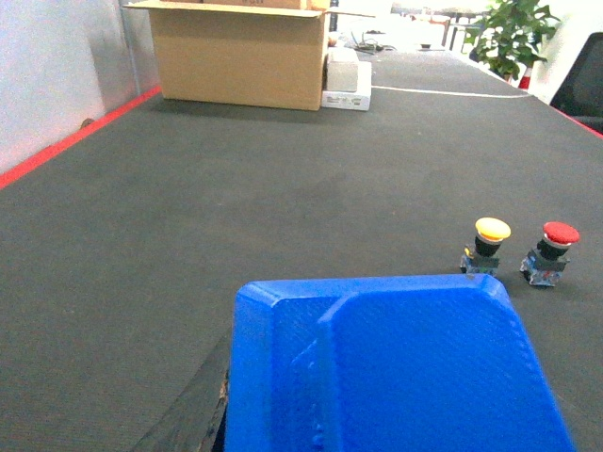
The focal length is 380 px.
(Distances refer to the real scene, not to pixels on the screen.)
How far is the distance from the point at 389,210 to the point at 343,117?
0.503 metres

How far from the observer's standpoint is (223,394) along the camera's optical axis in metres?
0.066

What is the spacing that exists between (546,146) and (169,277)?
3.093 ft

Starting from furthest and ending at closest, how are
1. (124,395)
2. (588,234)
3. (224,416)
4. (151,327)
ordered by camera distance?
(588,234) → (151,327) → (124,395) → (224,416)

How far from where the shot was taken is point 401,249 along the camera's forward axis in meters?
0.542

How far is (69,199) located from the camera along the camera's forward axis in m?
0.619

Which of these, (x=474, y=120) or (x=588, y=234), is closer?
(x=588, y=234)

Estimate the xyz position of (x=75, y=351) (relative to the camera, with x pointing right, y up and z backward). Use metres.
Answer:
(-0.231, -0.116, -0.374)

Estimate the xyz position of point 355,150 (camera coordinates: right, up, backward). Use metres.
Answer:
(0.102, 0.191, -0.856)

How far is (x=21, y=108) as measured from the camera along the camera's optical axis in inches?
28.36

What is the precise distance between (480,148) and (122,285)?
823mm

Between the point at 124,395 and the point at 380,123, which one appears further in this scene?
the point at 380,123

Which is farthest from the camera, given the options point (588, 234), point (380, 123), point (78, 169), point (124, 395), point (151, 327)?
point (380, 123)

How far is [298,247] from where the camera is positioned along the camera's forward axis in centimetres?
53.6

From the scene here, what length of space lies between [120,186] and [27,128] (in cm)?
26.4

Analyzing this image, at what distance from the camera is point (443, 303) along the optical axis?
6.3 centimetres

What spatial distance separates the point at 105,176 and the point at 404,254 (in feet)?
1.783

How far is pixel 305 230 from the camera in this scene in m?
0.573

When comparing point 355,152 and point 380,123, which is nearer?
point 355,152

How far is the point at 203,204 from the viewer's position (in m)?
0.623

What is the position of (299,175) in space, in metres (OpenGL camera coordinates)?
(-0.021, 0.114, -0.731)

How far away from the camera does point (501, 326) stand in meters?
0.062

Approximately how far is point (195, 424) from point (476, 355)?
4.7 centimetres
